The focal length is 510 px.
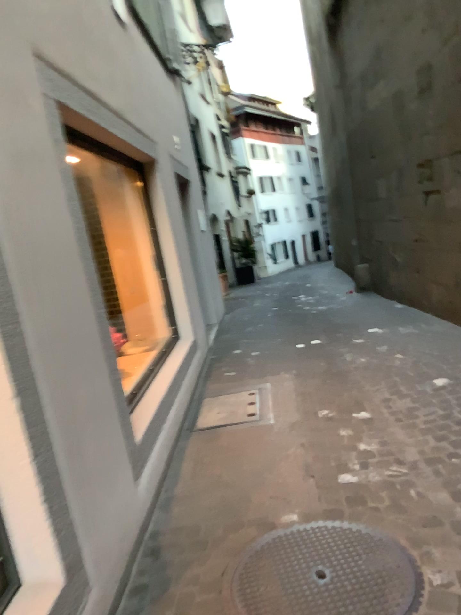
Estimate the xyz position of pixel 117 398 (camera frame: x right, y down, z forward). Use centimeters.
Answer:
(-51, 45, 233)

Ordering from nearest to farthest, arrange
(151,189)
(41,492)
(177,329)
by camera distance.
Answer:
1. (41,492)
2. (151,189)
3. (177,329)

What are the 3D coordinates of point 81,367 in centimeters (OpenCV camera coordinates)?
(-57, 26, 198)

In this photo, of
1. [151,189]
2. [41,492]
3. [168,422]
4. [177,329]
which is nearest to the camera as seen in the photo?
[41,492]

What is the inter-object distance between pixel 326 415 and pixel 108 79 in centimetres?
258

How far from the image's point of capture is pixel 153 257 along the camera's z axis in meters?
4.73

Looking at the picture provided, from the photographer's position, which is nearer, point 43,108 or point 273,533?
point 43,108

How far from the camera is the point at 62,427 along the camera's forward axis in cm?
172

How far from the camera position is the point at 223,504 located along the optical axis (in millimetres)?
2537

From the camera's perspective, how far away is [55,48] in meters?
2.31

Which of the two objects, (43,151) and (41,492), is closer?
(41,492)

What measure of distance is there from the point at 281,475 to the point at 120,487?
0.96 m

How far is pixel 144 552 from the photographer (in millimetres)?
2234

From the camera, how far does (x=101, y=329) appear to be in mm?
2258

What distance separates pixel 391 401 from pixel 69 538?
246 centimetres

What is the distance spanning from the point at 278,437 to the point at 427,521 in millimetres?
1210

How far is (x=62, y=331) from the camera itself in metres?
1.86

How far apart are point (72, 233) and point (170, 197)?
291 centimetres

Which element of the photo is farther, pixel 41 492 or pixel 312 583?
pixel 312 583

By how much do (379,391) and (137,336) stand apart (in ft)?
6.52

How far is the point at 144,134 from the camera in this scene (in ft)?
13.1

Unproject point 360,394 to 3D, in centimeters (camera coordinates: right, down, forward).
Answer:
(96, 68, 373)

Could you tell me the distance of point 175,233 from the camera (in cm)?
491
